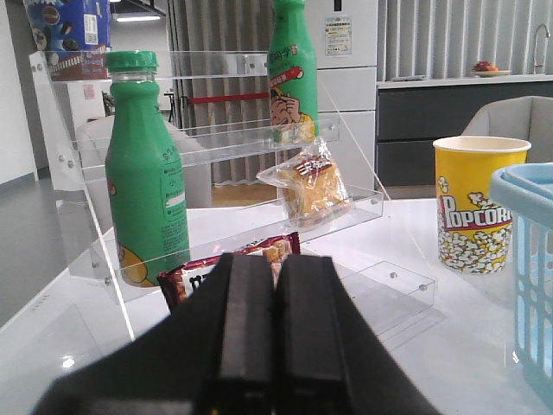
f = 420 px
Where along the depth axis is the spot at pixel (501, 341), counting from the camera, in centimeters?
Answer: 44.3 centimeters.
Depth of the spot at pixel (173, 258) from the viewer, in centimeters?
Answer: 38.0 centimeters.
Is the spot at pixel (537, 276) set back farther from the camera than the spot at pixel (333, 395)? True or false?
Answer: True.
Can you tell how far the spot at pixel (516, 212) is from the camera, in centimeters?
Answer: 33.0 centimeters.
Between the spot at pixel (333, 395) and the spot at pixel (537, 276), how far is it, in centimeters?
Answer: 34.6 centimeters.
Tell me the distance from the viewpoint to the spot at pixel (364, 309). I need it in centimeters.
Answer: 51.7 centimeters.
